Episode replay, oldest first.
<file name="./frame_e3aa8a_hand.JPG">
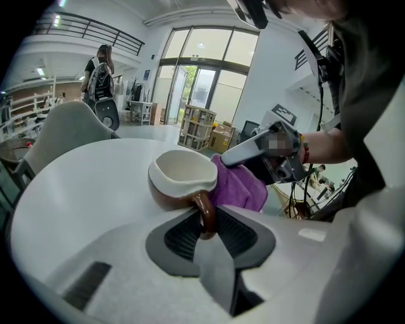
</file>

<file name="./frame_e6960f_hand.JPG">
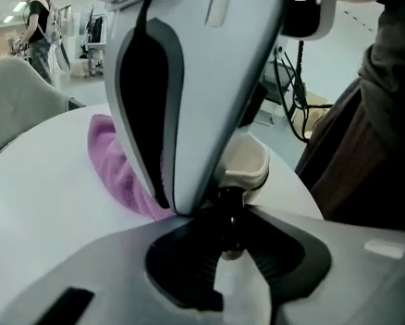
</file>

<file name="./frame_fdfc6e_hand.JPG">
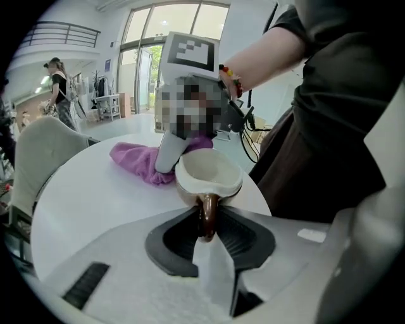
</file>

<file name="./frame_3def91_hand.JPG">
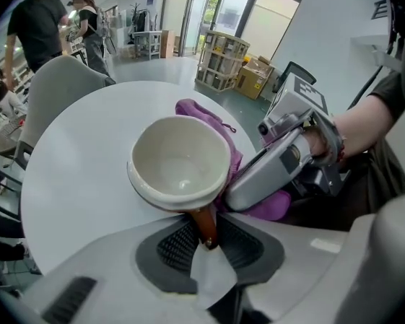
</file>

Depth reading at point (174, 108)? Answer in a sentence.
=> From where the picture was taken, point (174, 108) is about 0.22m away.
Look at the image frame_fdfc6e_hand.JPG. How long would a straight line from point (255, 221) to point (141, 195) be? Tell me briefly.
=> Straight-line distance, point (255, 221) to point (141, 195): 0.17m.
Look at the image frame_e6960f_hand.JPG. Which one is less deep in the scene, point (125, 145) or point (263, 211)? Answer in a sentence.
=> Between point (263, 211) and point (125, 145), the nearer to the camera turns out to be point (263, 211).
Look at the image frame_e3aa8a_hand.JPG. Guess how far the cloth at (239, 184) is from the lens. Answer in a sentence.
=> Judging by eye, the cloth at (239, 184) is 0.13m from the camera.
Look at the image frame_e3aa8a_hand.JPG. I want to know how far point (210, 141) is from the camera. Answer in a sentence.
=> Judging by eye, point (210, 141) is 2.68m from the camera.
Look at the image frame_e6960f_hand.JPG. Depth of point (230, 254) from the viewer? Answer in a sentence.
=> The camera is separated from point (230, 254) by 0.09m.
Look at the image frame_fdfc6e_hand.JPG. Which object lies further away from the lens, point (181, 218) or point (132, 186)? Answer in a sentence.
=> Comparing point (181, 218) with point (132, 186), the object at greater depth is point (132, 186).
